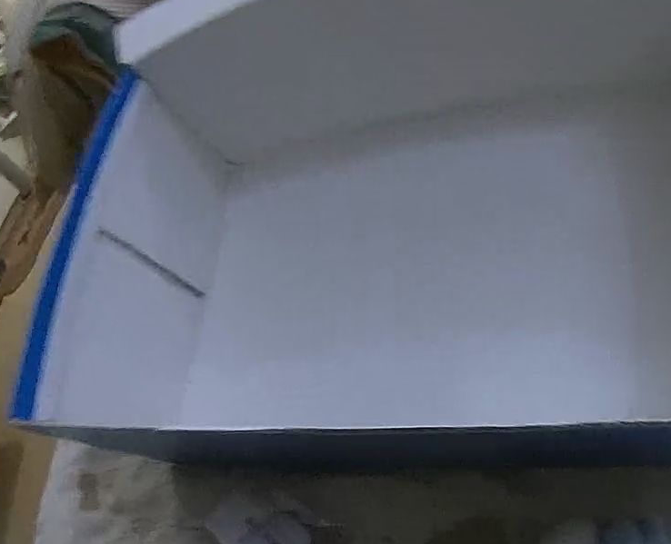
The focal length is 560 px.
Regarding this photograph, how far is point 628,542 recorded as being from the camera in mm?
152

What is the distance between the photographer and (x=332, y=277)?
32.0cm

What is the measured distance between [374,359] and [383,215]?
8.8 centimetres

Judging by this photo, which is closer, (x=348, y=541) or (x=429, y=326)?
(x=348, y=541)

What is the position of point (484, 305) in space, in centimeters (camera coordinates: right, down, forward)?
(7.2, 1.6, 26.5)

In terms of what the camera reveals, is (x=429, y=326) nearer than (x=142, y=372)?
Yes

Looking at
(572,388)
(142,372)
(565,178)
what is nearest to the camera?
(572,388)

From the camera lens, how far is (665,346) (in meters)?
0.213

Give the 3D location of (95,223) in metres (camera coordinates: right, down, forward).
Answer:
(-0.135, -0.033, 0.294)

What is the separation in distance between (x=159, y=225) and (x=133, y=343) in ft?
0.248

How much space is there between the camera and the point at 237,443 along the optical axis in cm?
18.1

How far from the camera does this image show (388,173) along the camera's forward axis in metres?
0.337

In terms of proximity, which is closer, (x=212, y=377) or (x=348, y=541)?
(x=348, y=541)

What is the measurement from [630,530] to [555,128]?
0.223 meters

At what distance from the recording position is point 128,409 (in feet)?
0.973

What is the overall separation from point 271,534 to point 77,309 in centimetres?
15.3

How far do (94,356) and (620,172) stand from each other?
0.955 ft

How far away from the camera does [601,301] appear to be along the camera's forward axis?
0.779 ft

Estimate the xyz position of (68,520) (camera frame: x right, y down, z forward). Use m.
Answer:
(-0.200, 0.156, 0.339)

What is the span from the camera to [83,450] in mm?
368

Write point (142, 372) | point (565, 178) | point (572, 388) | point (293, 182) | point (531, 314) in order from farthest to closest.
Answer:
point (293, 182)
point (142, 372)
point (565, 178)
point (531, 314)
point (572, 388)

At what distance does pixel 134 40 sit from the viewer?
32.7 cm

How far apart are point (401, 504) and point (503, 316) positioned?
0.332 ft
